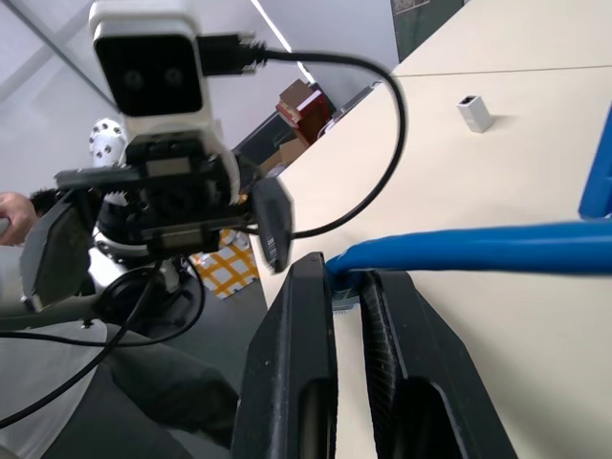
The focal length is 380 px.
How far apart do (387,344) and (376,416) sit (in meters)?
0.01

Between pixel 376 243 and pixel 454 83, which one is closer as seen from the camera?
pixel 376 243

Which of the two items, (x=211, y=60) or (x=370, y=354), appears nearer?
(x=370, y=354)

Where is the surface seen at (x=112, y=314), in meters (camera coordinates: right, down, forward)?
(-0.163, 0.071, 0.323)

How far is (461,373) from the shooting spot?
0.203 ft

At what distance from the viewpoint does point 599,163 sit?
0.19 meters

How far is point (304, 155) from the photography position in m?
0.69

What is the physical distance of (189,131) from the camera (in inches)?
6.98

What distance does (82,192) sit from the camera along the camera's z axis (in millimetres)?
160

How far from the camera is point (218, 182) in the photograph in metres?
0.18

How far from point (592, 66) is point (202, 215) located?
36.9 cm

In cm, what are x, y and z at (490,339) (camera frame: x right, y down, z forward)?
(11.0, 6.4, 22.1)

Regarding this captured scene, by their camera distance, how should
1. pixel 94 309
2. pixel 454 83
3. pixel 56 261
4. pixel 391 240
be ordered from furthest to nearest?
pixel 454 83
pixel 94 309
pixel 56 261
pixel 391 240

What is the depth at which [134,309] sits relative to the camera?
31.9 cm

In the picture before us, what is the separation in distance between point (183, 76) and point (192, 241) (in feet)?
0.27

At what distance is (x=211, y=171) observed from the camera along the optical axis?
0.17 metres
